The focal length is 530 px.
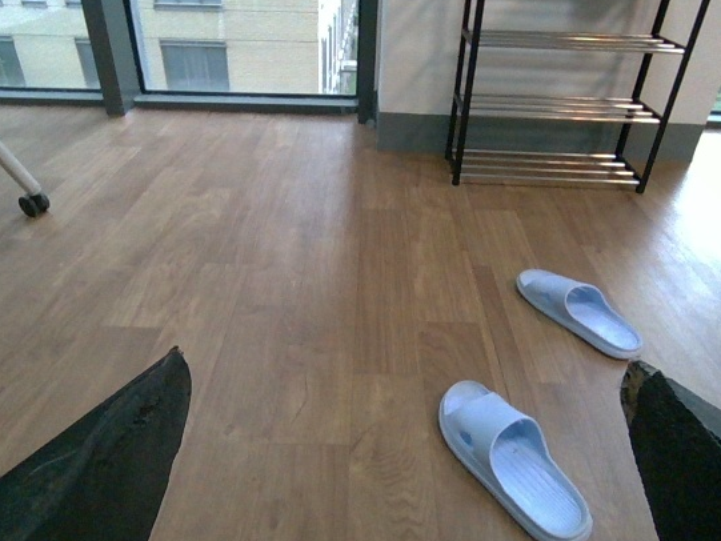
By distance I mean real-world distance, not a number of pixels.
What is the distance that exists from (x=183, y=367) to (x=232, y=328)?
2.601 ft

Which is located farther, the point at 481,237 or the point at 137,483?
the point at 481,237

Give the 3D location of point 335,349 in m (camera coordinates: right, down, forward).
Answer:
(-0.040, 0.123, 0.830)

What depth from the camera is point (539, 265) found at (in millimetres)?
1042

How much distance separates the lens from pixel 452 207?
4.090ft

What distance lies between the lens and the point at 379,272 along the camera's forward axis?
1010mm

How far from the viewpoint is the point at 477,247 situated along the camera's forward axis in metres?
1.100

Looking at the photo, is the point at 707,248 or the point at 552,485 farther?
the point at 707,248

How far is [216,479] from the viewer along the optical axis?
2.100 feet

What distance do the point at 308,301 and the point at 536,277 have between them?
40.5 centimetres

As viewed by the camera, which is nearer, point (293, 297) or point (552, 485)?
point (552, 485)

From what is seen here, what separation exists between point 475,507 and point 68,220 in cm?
101.7

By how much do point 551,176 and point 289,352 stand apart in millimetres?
924

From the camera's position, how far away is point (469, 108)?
1.342 m

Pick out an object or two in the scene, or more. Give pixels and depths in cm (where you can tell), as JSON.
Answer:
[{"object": "small caster", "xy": [33, 205], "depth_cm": 117.6}, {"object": "black-framed shoe rack", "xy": [548, 107]}]

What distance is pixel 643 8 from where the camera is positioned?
1.298m

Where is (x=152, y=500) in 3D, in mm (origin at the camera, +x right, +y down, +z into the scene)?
(-34, 37, 86)

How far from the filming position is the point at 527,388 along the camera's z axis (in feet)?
2.542
